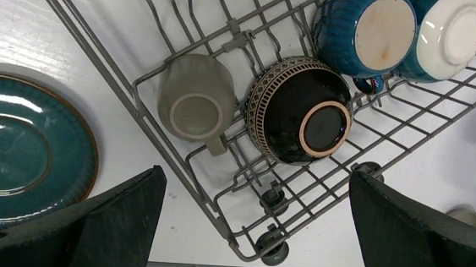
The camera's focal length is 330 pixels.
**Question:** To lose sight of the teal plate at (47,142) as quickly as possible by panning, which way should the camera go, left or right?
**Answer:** right

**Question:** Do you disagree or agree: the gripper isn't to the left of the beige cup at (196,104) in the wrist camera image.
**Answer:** agree

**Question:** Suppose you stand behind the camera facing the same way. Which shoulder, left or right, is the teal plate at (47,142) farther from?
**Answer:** right

